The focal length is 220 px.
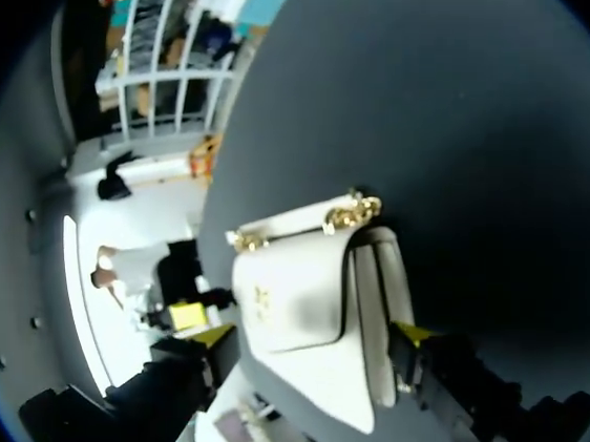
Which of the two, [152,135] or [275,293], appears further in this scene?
[152,135]

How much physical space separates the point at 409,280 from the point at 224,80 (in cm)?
359.1

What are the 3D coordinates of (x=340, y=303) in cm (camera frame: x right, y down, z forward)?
(2.2, 4.0, 10.2)

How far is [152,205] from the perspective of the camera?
258.6 centimetres

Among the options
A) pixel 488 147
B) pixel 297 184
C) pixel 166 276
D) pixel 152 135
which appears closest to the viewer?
pixel 488 147

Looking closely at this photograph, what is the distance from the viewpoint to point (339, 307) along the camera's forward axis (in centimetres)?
10.2

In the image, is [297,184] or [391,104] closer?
[391,104]

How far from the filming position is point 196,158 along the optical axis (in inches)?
125.47

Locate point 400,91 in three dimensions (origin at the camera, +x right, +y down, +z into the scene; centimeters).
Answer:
(6.2, -8.2, 11.0)

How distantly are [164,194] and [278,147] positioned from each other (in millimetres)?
3098

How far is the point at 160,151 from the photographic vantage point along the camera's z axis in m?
2.926

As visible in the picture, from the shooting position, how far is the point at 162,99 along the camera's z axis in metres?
2.862

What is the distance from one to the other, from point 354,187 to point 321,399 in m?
0.160

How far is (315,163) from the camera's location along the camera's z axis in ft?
0.620

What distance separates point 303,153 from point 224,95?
3335mm

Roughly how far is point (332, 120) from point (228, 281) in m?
0.503

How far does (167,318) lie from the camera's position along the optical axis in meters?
0.216

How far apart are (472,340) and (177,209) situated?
3165 millimetres

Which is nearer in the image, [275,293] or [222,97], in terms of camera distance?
[275,293]

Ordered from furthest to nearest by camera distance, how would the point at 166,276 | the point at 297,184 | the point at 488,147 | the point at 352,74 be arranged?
the point at 166,276
the point at 297,184
the point at 352,74
the point at 488,147

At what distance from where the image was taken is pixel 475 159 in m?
0.082

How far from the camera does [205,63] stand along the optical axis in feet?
7.633

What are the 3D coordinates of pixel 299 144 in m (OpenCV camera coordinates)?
(0.004, -0.073, 0.204)
